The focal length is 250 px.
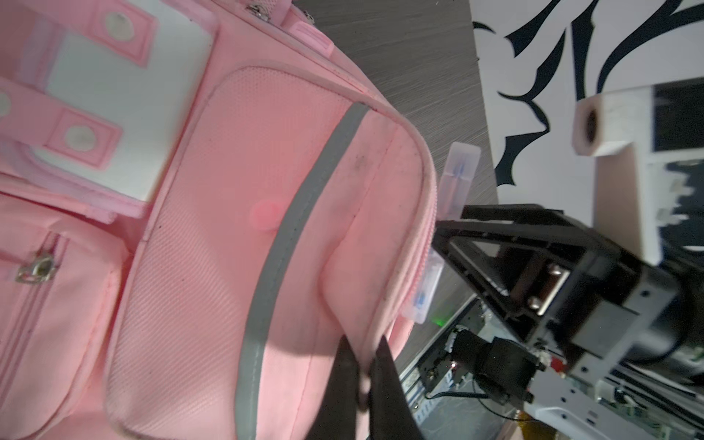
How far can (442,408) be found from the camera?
1.631 feet

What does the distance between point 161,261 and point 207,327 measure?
34 millimetres

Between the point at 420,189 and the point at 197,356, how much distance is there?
4.14 inches

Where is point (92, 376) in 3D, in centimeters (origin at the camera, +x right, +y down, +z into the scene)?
(-11.9, 6.9, 11.0)

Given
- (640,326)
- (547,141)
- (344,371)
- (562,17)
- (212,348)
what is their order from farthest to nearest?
(547,141) > (562,17) > (640,326) > (212,348) > (344,371)

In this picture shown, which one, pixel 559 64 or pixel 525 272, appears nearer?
pixel 525 272

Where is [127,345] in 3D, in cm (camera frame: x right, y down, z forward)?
(-9.8, 5.3, 10.4)

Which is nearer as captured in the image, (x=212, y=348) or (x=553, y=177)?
(x=212, y=348)

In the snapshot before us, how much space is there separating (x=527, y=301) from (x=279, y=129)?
15.2 cm

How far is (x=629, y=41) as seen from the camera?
368 millimetres

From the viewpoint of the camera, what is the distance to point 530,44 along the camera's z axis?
1.512 feet

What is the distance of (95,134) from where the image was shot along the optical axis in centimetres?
10.3

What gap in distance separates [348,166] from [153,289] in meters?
0.095

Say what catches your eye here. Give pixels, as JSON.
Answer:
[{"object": "clear plastic box", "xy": [457, 179]}]

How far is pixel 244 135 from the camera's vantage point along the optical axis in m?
0.108

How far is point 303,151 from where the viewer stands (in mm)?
103

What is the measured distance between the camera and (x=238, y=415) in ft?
0.315

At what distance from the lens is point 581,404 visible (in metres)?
0.320
